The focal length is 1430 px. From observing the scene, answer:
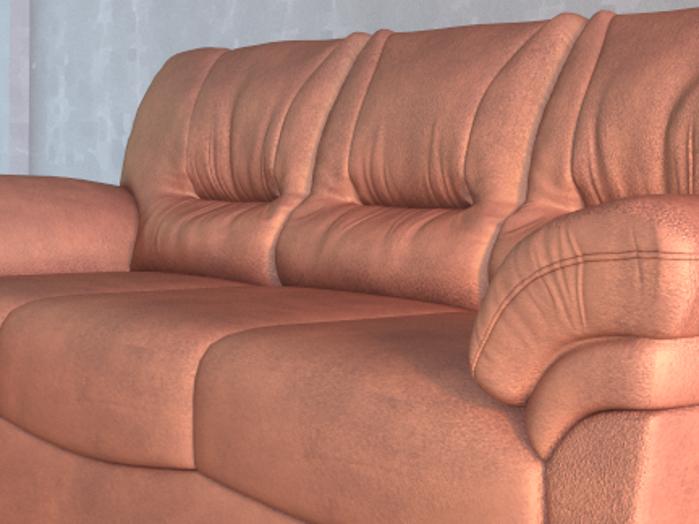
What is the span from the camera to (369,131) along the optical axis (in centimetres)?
274

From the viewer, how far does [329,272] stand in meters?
2.65

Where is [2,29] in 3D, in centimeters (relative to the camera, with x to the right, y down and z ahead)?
(-138, -92, 566)

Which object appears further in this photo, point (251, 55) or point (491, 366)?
point (251, 55)

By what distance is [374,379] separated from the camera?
5.73ft

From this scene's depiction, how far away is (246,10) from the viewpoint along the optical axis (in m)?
4.66

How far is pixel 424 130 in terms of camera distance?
2637mm

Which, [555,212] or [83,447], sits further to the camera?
[555,212]

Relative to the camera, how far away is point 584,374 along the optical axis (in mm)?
1497

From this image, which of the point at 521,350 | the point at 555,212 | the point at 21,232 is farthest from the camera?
the point at 21,232

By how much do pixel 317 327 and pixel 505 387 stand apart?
1.58ft

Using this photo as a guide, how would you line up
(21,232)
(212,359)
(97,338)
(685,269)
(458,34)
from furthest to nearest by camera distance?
(21,232) > (458,34) > (97,338) > (212,359) > (685,269)

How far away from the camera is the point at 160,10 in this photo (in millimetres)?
5013

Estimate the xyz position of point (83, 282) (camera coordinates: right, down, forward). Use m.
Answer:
(-0.50, 0.04, 2.69)

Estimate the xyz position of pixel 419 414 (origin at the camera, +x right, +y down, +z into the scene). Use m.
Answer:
(0.08, 0.18, 1.67)

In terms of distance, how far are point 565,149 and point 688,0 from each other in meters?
1.21

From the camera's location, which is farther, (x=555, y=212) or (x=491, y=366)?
(x=555, y=212)

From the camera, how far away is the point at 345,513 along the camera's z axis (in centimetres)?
175

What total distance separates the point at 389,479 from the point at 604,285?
1.26ft

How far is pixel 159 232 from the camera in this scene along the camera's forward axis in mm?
3072

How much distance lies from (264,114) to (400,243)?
60 centimetres

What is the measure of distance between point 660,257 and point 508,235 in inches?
38.2

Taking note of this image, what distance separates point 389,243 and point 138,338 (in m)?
0.60
